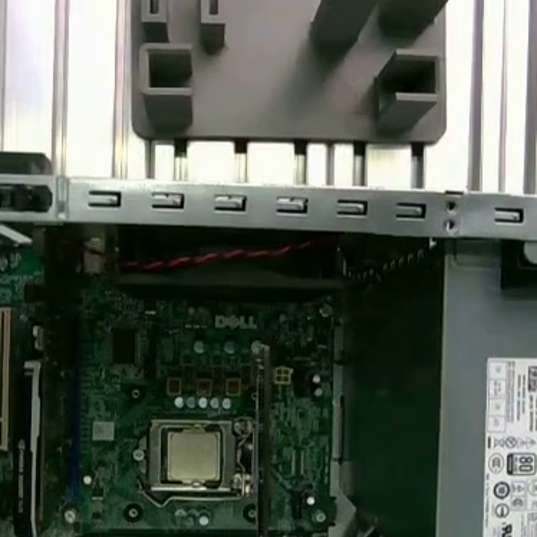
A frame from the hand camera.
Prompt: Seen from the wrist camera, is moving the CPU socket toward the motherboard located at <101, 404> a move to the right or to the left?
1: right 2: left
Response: 2

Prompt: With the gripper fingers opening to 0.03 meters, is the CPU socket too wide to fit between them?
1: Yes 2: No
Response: 1

